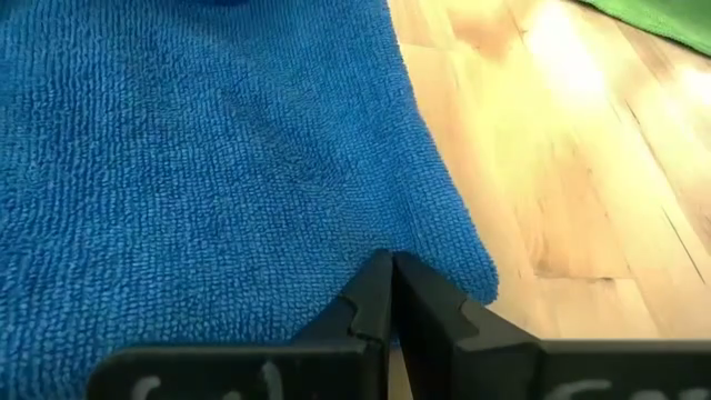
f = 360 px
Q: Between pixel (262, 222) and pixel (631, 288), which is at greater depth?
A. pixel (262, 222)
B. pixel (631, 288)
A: B
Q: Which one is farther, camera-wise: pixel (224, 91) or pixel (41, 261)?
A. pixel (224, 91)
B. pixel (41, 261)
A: A
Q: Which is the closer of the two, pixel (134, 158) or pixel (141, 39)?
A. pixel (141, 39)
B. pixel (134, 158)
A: B
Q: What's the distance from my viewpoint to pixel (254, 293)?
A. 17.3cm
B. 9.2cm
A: B
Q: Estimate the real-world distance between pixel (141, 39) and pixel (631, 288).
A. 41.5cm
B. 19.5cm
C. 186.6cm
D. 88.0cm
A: B
